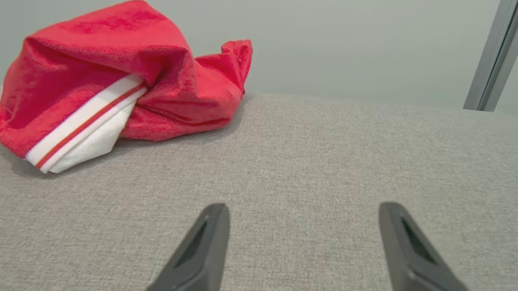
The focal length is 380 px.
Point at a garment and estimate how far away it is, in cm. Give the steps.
Pixel: (107, 81)
Endpoints: (96, 11), (131, 138)
Span in pixels = √((131 - 96)² + (138 - 11)²) = 132 px
Physical span ≈ 9.2 cm
Depth = focal length × physical span / span in pixels = 380 × 9.2 / 132 = 26.5 cm
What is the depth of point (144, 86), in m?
0.28
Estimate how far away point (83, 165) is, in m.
0.27
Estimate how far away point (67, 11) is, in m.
0.62
